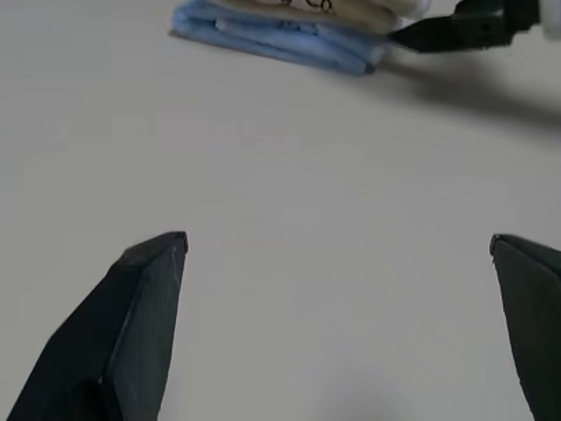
For this image, determine the depth of the spot at pixel (176, 58). Give it in cm. Answer in JSON.
Answer:
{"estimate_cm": 49.2}
Camera-wise, the spot at pixel (259, 238) or the spot at pixel (66, 124), which is closer? Answer in JSON.
Answer:
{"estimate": "spot at pixel (259, 238)"}
Between the spot at pixel (414, 259) and the spot at pixel (238, 37), which is nearer the lens? Answer in JSON.
Answer:
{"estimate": "spot at pixel (414, 259)"}
The spot at pixel (294, 308) and the spot at pixel (338, 41): which is further from the camera? Answer in JSON.
Answer:
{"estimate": "spot at pixel (338, 41)"}
How far does the spot at pixel (259, 238) sit from the spot at pixel (238, 37) in cm? Answer in JSON.
Answer:
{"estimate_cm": 28.1}
